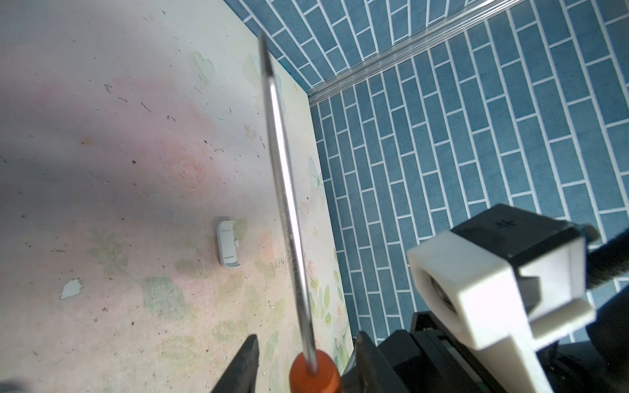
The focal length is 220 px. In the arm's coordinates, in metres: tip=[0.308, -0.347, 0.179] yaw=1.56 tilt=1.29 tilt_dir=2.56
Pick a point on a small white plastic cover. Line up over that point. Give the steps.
Small white plastic cover: pixel (228, 243)
Where the gripper would land: (103, 342)
Error right in the image ≈ 0.097 m
Error up in the image ≈ 0.102 m
Image right, in the arm's axes = (cos(yaw), sin(yaw)) = (cos(1.56), sin(1.56)) = (0.011, 1.000)
Image up, in the arm's axes = (-sin(yaw), cos(yaw)) = (-1.000, 0.011)
Move = error right * image right + error up * image up = 0.097 * (0.011, 1.000) + 0.102 * (-1.000, 0.011) = (-0.101, 0.098) m
Goal = tip + move = (0.308, -0.347) + (-0.101, 0.098) = (0.207, -0.249) m
Distance to move = sqrt((-0.101)^2 + 0.098^2) = 0.141 m
Lined up already (within 0.02 m)? 0.141 >= 0.02, so no
